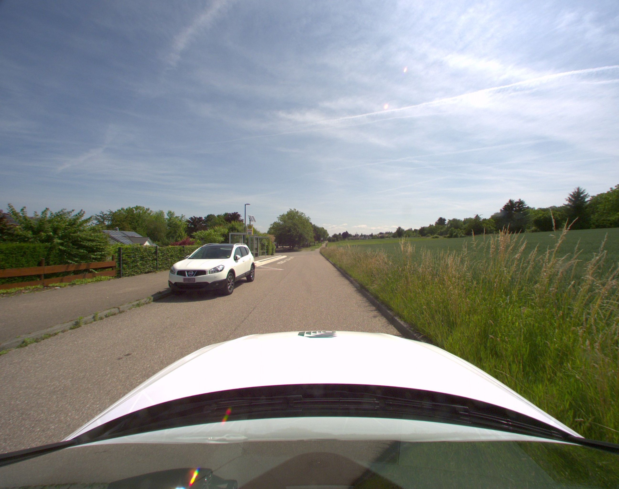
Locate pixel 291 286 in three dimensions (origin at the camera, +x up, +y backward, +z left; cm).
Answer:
(-159, -853, 81)

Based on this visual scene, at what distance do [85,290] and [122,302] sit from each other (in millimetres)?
2402

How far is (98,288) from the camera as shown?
741 cm

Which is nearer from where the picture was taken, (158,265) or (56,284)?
(56,284)

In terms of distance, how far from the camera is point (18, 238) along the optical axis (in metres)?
7.45

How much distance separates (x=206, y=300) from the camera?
6.50 meters

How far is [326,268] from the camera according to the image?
1583 centimetres

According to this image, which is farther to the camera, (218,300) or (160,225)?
(160,225)

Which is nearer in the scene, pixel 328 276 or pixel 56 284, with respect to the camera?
pixel 56 284

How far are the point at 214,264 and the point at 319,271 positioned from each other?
7.75m

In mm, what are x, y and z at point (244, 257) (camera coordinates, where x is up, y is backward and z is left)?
(-549, -9152, 2742)

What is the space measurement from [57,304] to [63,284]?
284 cm

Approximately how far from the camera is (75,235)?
26.0 ft

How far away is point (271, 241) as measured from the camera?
3908 cm

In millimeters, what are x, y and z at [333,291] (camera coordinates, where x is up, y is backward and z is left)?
(-1564, -7574, -631)

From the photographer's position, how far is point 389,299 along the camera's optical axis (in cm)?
505

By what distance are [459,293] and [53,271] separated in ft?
36.5

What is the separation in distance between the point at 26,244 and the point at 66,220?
80.3 inches

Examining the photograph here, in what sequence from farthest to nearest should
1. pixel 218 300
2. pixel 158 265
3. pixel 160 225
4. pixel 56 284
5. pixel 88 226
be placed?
pixel 160 225 → pixel 158 265 → pixel 88 226 → pixel 56 284 → pixel 218 300

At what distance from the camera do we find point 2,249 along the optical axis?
20.2 feet

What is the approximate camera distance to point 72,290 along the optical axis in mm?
7114

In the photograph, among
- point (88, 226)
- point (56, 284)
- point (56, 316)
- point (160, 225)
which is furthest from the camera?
point (160, 225)

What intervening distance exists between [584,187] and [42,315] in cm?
9330
